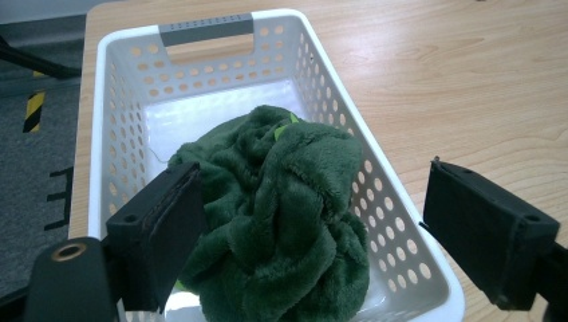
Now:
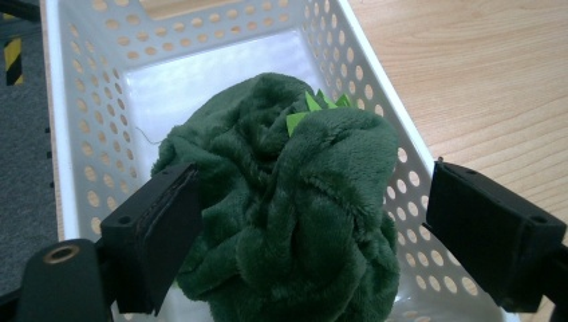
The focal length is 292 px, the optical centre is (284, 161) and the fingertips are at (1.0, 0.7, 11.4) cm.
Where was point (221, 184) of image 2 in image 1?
[219, 189]
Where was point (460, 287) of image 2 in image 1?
[419, 275]
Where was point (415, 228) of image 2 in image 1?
[383, 231]
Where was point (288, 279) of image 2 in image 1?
[270, 261]
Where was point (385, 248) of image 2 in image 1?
[354, 242]
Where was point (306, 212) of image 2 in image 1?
[285, 192]
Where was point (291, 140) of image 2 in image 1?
[276, 142]
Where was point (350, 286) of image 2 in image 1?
[320, 258]
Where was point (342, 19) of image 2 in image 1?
[322, 65]
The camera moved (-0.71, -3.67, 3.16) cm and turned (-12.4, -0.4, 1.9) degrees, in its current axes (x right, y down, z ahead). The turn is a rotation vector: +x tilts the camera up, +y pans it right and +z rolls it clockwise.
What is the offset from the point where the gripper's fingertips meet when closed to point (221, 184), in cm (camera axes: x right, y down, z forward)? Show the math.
Same point in image 1: (219, 189)
Lens distortion: small
Without the rotation = (219, 189) rotated by (12.4, 0.4, -1.9) degrees = (221, 128)
Parallax in y = 128 - 184 = -56 px
Pixels from centre = 128 - 161 = -33 px
Depth = (focal length · move down - pixels from centre · move ahead) / parallax = (292 · (-3.67) - (-33) · 3.16) / (-56) = (-1071.64 - (-104.28)) / (-56) = -967.36 / (-56) = 17.3 cm
Right of the camera = (x - centre x) · depth / focal length = (221 - 284) · 17.3 / 292 = -3.7 cm
Down from the camera = (y - centre y) · depth / focal length = (184 - 161) · 17.3 / 292 = 1.4 cm
Offset = (right, down, depth) - fingertips = (-3.7, 1.4, 17.3) - (1.0, 0.7, 11.4) = (-4.7, 0.7, 5.9) cm
If I closed now, would that point be between the fingertips? no
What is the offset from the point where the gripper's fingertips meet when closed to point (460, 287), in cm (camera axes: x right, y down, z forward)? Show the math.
Same point in image 1: (419, 275)
Lens distortion: small
Without the rotation = (419, 275) rotated by (12.4, 0.4, -1.9) degrees = (416, 203)
Parallax in y = 203 - 287 = -84 px
Pixels from centre = 203 - 161 = 42 px
Depth = (focal length · move down - pixels from centre · move ahead) / parallax = (292 · (-3.67) - 42 · 3.16) / (-84) = (-1071.64 - 132.72) / (-84) = -1204.36 / (-84) = 14.3 cm
Right of the camera ≈ 8.7 cm
Down from the camera ≈ 6.3 cm
Offset = (right, down, depth) - fingertips = (8.7, 6.3, 14.3) - (1.0, 0.7, 11.4) = (7.7, 5.6, 2.9) cm
If I closed now, would that point be between the fingertips? no
